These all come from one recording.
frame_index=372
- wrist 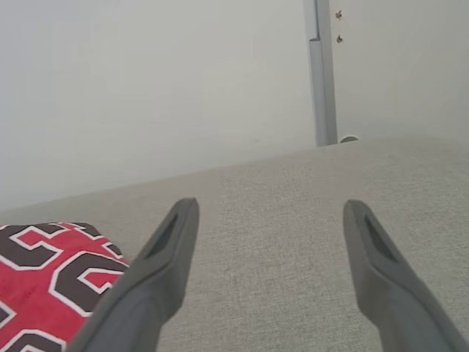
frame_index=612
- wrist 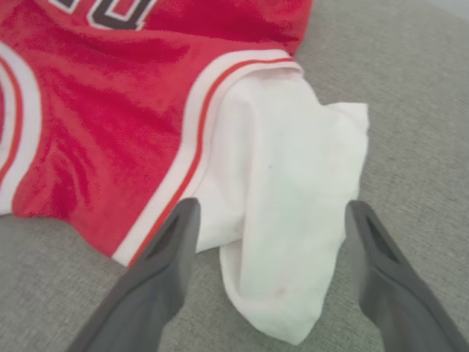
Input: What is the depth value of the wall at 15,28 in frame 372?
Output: 0.480 m
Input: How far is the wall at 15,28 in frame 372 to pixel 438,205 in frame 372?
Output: 0.539 m
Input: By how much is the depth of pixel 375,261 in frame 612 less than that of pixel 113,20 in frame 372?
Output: 0.410 m
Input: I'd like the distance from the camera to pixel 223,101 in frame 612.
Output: 0.173 m
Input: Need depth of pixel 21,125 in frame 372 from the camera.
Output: 0.542 m
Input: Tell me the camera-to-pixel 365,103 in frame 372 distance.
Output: 0.619 m
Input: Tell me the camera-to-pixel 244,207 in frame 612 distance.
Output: 0.161 m
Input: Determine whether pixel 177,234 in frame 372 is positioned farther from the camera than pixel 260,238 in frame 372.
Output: no
